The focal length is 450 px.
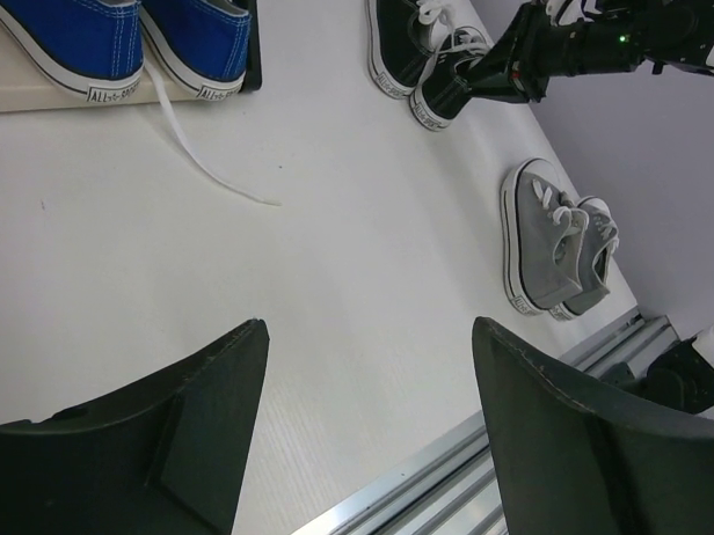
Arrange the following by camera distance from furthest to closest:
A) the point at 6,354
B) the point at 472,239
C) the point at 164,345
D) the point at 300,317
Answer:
the point at 472,239
the point at 300,317
the point at 164,345
the point at 6,354

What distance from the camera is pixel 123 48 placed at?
11.99 inches

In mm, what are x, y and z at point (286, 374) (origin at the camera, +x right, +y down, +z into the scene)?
(-55, 85, 359)

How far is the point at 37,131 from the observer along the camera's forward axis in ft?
1.087

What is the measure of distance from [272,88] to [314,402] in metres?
0.322

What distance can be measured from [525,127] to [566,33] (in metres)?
0.325

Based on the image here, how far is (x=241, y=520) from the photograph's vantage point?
30.1 cm

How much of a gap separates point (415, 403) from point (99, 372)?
25.8 cm

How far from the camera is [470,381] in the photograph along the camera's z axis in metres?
0.462

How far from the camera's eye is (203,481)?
0.312 feet

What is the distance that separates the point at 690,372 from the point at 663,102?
46.0cm

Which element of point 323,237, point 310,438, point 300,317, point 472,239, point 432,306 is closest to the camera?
point 310,438

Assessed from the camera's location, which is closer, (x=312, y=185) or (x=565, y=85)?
(x=312, y=185)

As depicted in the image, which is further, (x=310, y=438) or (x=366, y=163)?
(x=366, y=163)

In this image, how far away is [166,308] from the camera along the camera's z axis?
330 millimetres

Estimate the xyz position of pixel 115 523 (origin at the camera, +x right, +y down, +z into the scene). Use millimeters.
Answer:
(-36, 38, 67)

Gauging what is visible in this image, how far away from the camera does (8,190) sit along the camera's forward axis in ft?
1.003

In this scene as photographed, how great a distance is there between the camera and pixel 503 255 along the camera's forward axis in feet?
1.896

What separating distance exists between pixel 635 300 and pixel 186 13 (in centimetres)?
74.6

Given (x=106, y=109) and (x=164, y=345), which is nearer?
(x=164, y=345)

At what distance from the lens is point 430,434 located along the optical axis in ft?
1.344

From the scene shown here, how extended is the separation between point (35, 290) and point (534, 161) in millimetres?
606

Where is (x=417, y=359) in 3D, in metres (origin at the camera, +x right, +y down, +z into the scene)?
(0.059, 0.089, 0.436)
